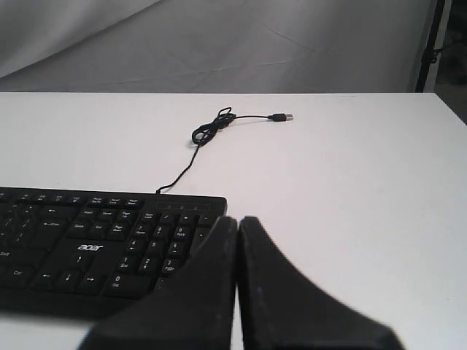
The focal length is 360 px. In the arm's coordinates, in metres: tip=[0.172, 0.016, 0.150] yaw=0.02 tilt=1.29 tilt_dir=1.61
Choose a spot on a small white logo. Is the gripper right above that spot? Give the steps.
Small white logo: at (91, 249)
Spot straight below the gripper: below the image
Error right in the image ≈ -0.122 m
Error up in the image ≈ 0.120 m
Image right, in the arm's axes = (cos(yaw), sin(yaw)) = (cos(0.02), sin(0.02)) = (1.000, 0.020)
Image up, in the arm's axes = (-sin(yaw), cos(yaw)) = (-0.020, 1.000)
Move = error right × image right + error up × image up = -0.122 × (1.000, 0.020) + 0.120 × (-0.020, 1.000) = (-0.124, 0.118) m
Target = tip + move = (0.172, 0.016) + (-0.124, 0.118) = (0.048, 0.134) m
Distance to move = √((-0.124)² + 0.118²) = 0.171 m
Lined up (within 0.02 m)? 0.171 ≥ 0.02, so no
